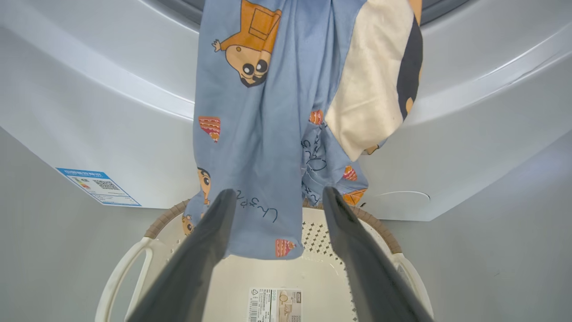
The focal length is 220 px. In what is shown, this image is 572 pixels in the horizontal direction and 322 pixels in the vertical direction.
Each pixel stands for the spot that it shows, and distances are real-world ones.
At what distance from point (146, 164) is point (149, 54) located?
0.135 metres

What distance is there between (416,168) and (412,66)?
0.543ft

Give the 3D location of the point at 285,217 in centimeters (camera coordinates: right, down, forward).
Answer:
(0.2, 5.1, 18.5)

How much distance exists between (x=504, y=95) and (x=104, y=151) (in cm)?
38.0

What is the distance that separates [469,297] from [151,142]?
0.517m

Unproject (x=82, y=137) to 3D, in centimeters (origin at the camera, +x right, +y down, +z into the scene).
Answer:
(-19.9, -1.8, 21.3)

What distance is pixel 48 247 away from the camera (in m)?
0.345

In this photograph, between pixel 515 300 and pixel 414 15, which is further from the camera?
pixel 515 300

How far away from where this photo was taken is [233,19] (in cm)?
13.0

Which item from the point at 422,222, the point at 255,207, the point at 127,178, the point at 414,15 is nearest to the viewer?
the point at 414,15

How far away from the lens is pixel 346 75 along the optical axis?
0.459 ft

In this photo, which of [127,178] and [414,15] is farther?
[127,178]

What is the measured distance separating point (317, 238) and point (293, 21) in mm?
294

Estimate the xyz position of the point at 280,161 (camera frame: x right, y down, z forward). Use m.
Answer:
(-0.002, 0.004, 0.161)

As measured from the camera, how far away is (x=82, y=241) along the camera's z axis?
35.8cm

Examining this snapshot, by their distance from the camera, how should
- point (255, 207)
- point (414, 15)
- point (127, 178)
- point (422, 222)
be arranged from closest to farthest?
point (414, 15) < point (255, 207) < point (127, 178) < point (422, 222)

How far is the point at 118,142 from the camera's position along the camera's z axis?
8.71 inches

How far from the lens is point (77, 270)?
336 mm

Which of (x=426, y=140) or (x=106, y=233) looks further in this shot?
(x=106, y=233)

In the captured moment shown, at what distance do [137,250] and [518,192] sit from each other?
2.384ft

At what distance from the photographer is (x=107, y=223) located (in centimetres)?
37.9

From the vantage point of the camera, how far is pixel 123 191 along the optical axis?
12.23 inches

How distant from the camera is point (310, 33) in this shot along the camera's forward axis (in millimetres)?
133
